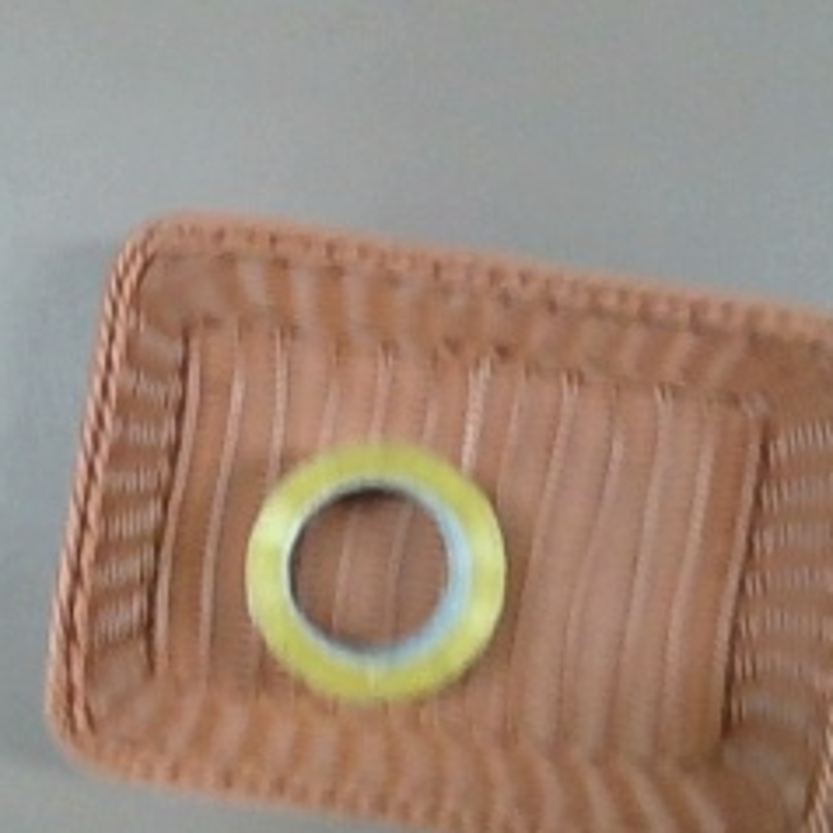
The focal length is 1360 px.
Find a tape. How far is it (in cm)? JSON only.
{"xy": [404, 670], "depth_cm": 62.6}
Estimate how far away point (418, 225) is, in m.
0.643
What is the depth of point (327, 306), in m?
0.616
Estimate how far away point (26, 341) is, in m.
0.644
